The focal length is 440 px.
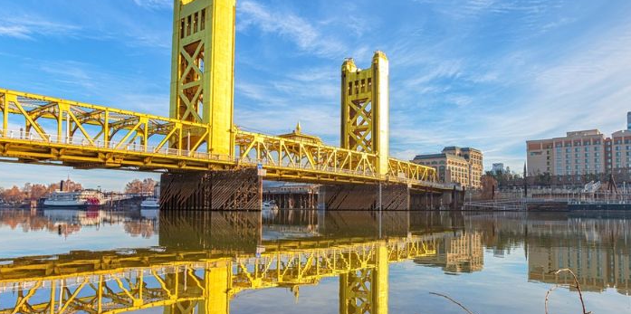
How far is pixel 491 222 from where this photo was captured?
33.0 meters

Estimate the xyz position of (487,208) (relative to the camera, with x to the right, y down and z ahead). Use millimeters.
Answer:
(29272, 8764, 71464)

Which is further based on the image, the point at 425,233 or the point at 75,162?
the point at 75,162

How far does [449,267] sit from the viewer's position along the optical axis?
934cm

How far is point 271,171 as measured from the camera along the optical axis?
1680 inches

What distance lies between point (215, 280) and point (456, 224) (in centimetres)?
2451

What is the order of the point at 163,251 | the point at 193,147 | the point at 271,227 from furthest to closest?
1. the point at 193,147
2. the point at 271,227
3. the point at 163,251

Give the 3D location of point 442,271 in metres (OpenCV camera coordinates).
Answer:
(2.67, 2.40, 8.85)

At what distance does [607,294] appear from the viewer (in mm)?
6380

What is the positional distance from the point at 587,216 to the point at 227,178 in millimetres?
38361

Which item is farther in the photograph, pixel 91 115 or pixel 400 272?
pixel 91 115

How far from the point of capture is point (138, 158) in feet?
107

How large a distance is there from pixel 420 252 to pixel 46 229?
64.5 ft

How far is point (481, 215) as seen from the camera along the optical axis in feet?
160

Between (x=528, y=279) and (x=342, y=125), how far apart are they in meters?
55.8

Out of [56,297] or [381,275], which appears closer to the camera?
[56,297]

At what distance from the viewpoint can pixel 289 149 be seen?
163 feet

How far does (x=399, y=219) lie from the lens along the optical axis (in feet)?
121

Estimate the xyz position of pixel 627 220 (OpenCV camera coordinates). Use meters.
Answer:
(26.91, 5.43, 35.05)

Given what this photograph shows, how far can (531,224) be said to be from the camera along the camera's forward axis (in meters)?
29.1

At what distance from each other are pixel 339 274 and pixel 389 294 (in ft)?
6.04

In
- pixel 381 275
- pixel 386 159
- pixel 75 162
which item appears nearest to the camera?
pixel 381 275

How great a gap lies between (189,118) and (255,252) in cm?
3369
